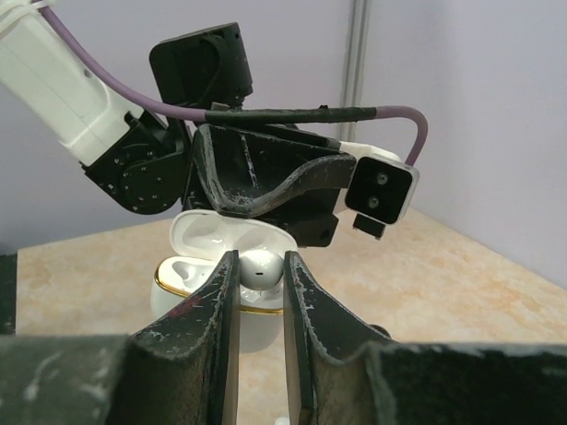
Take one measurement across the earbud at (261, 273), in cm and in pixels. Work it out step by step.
Actual size ≈ 1.4 cm
Opposite edges: (261, 250), (261, 289)
Size in pixels = 289 - 250 = 39 px
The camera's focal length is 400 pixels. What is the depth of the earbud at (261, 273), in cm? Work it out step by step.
Depth = focal length · actual size / size in pixels = 400 · 1.4 / 39 = 14.4 cm
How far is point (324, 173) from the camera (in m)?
0.24
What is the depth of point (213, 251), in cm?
16.4
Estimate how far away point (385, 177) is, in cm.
27.7
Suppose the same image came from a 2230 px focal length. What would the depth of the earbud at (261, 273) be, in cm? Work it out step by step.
Depth = focal length · actual size / size in pixels = 2230 · 1.4 / 39 = 80.1 cm
